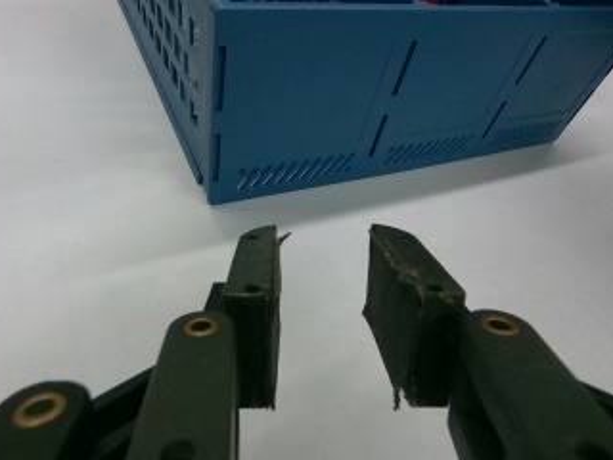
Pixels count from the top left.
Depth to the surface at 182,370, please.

5.9 cm

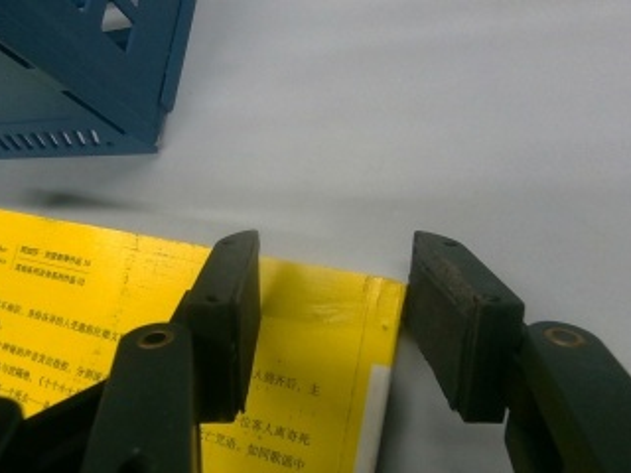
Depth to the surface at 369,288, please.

10.4 cm

